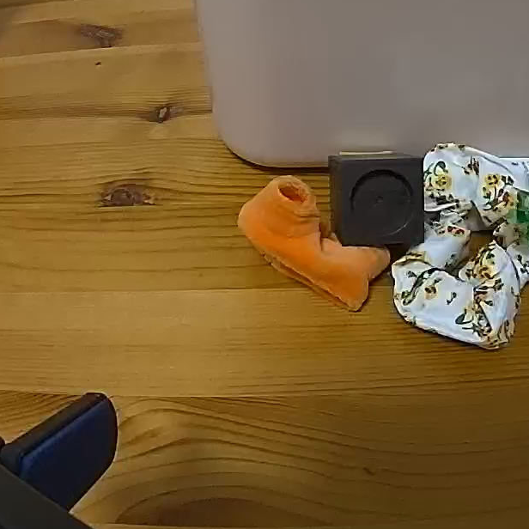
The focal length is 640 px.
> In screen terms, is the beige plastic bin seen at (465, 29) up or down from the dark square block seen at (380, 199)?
up
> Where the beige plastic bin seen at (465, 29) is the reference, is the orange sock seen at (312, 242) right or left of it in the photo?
left
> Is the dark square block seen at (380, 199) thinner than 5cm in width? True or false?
true
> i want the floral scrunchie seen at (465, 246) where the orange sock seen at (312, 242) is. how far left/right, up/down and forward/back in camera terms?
left by 5.9cm; up by 0.1cm; back by 1.8cm
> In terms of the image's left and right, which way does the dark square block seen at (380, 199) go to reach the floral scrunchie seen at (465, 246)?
right
